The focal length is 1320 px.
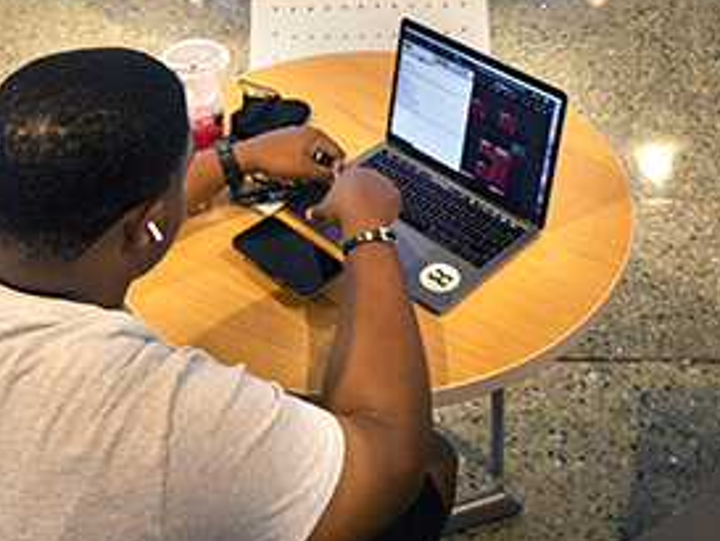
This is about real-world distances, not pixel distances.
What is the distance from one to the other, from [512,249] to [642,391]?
32.7 inches

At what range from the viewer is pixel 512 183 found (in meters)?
1.88

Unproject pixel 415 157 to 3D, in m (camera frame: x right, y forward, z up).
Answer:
(0.09, 2.03, 0.18)

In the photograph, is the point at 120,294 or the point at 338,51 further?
the point at 338,51

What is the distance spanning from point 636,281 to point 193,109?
1.22 metres

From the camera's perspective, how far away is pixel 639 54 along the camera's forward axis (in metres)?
3.73

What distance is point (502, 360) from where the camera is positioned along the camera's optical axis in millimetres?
1708

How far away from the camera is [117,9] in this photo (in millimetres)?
4041

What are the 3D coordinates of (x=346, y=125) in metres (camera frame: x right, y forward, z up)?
(-0.02, 2.18, 0.24)

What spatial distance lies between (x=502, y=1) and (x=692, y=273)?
1.46 meters

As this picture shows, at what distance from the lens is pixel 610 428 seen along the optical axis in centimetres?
249

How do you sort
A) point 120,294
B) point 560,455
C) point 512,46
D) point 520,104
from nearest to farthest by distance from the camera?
1. point 120,294
2. point 520,104
3. point 560,455
4. point 512,46

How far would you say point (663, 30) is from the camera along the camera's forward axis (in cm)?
386

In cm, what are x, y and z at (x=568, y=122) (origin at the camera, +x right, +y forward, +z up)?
(36, 225, 25)

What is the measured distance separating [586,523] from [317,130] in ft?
2.88

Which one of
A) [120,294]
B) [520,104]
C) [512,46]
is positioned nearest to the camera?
[120,294]

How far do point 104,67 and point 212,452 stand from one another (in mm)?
377

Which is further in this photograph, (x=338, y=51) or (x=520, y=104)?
(x=338, y=51)

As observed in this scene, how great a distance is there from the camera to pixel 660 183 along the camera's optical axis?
318 cm

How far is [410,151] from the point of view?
2038 millimetres

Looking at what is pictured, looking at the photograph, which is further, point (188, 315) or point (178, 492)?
point (188, 315)

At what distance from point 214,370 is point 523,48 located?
2704mm

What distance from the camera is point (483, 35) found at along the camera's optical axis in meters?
2.64
